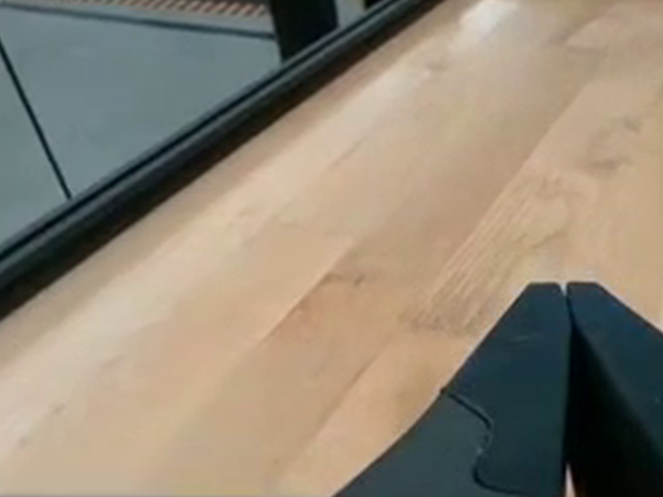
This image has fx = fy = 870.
**Question:** Distance of the black frame rail at (154, 154) from camera < 0.2 m? (Y/N)
**Answer:** N

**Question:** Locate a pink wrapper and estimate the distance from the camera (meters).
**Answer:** I can't find the pink wrapper in this picture.

